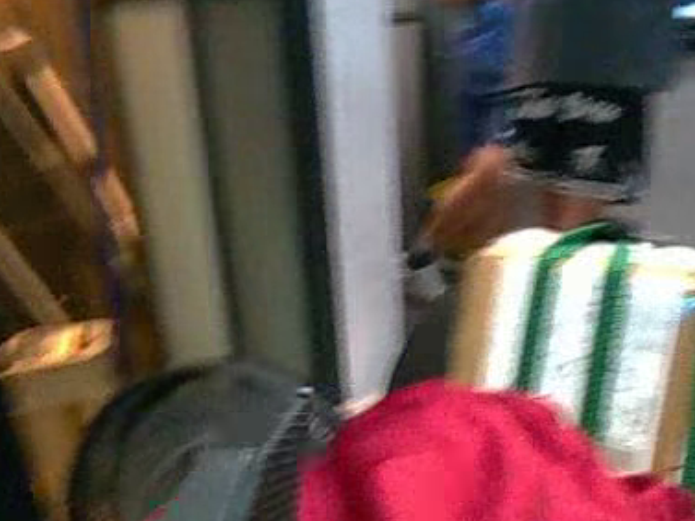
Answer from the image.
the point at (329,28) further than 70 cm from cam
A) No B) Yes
B

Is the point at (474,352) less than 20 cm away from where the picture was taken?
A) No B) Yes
A

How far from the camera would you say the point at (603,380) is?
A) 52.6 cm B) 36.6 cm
B

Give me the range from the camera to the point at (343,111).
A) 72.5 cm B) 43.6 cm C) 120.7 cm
C

